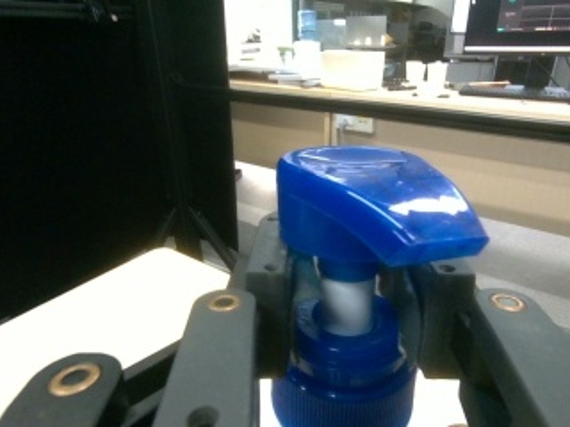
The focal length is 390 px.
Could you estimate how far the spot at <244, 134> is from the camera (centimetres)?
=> approximately 196.3 cm
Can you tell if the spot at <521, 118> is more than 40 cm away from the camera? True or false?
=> true
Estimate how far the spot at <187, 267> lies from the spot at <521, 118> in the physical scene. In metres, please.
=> approximately 0.766 m
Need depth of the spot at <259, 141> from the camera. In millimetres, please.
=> approximately 1930 mm
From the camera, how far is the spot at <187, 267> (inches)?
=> approximately 24.8 in
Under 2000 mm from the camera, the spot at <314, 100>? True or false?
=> true
